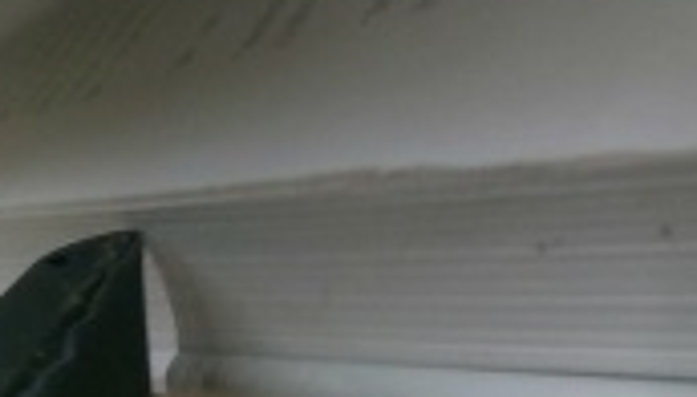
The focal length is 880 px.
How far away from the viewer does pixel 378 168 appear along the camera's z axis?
73mm

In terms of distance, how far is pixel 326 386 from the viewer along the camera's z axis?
92mm

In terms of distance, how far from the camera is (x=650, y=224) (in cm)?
6.3

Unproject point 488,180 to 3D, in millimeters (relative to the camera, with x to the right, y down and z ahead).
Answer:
(11, -1, 68)

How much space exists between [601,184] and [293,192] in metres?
0.027

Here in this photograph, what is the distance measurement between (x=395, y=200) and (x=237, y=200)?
1.6 cm

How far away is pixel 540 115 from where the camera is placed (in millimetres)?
68

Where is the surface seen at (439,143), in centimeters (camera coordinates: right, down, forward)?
(0.7, -0.4, 7.1)

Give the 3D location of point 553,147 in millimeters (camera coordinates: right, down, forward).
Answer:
(15, -4, 65)

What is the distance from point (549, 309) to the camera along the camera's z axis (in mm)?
71

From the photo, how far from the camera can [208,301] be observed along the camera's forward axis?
0.314ft

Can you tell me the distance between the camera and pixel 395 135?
7.4 centimetres

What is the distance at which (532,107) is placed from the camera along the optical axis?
0.069m

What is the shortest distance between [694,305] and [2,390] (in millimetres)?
52

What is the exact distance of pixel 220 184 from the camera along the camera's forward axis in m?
0.082
